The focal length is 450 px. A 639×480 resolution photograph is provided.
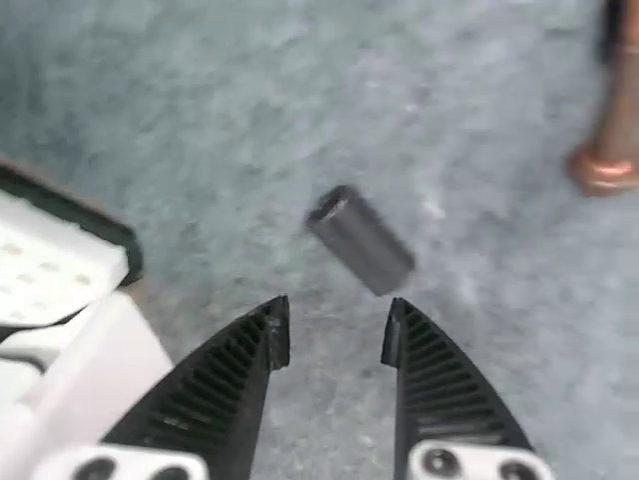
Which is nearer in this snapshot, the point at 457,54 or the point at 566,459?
the point at 457,54

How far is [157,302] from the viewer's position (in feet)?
0.53

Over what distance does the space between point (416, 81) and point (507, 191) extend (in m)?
0.05

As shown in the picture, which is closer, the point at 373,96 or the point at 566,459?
the point at 373,96

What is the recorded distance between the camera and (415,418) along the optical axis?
86 mm

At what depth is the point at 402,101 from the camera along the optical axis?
0.14 metres

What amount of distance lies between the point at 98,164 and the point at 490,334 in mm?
151

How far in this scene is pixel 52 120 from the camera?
13.6cm

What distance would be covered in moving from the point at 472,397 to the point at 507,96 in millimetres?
91

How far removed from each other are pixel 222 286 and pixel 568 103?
0.13 meters

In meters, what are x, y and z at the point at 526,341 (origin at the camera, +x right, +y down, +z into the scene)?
(0.077, 0.039, 0.177)

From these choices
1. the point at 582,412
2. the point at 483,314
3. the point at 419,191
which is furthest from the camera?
the point at 582,412

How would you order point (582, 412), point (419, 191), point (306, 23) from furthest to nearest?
point (582, 412) → point (419, 191) → point (306, 23)

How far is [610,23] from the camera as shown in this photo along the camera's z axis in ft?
0.42

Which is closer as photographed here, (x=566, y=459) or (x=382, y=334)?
(x=382, y=334)

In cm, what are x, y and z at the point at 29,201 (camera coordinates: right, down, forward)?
(-9.2, -1.2, 13.8)

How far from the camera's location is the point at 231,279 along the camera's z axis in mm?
159

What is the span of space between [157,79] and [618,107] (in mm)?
128

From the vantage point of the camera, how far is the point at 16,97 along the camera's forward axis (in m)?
0.13

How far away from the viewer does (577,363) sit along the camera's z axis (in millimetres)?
182

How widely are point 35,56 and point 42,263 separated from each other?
60mm

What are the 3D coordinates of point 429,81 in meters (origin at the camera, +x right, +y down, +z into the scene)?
(0.030, -0.047, 0.134)

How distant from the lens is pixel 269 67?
0.13 m
